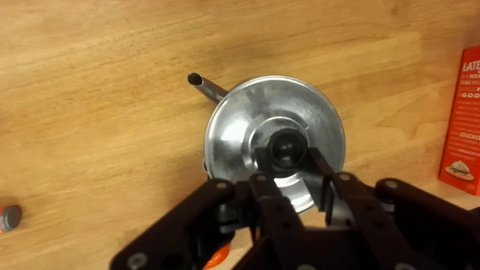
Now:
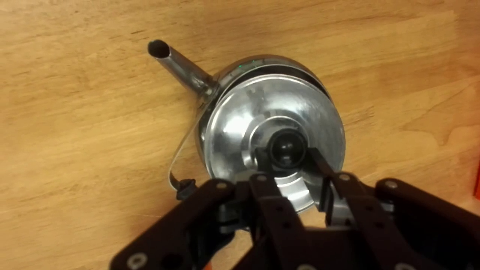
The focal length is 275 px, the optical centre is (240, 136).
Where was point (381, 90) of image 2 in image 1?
[359, 95]
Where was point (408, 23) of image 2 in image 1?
[381, 43]
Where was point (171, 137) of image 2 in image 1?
[198, 134]
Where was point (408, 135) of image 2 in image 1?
[382, 130]
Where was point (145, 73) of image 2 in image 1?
[179, 87]
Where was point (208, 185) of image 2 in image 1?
on the gripper
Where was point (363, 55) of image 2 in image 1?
[345, 69]
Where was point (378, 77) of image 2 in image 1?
[357, 86]
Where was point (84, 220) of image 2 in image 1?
[136, 195]
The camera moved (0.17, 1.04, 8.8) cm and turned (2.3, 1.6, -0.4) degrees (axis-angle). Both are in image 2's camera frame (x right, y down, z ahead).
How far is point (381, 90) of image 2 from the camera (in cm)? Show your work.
Same point in image 1: (359, 95)
Lens distortion: small
With the camera's turn undone = (359, 95) rotated by (-2.3, -1.6, 0.4) degrees = (350, 107)
Disparity in x = 350 − 381 = -31 px
Pixels from centre = 350 − 240 = 110 px
Depth = (focal length × move right − pixels from centre × move ahead) ÷ disparity = (275 × 0.17 − 110 × 8.8) ÷ (-31) = (46.75 − 968) ÷ (-31) = -921.25 ÷ (-31) = 29.7 cm
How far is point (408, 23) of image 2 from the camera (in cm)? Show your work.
Same point in image 1: (381, 43)
Lens distortion: small
With the camera's turn undone = (381, 43) rotated by (-2.3, -1.6, 0.4) degrees = (370, 57)
Disparity in x = 370 − 408 = -38 px
Pixels from centre = 370 − 240 = 130 px
Depth = (focal length × move right − pixels from centre × move ahead) ÷ disparity = (275 × 0.17 − 130 × 8.8) ÷ (-38) = (46.75 − 1144) ÷ (-38) = -1097.25 ÷ (-38) = 28.9 cm
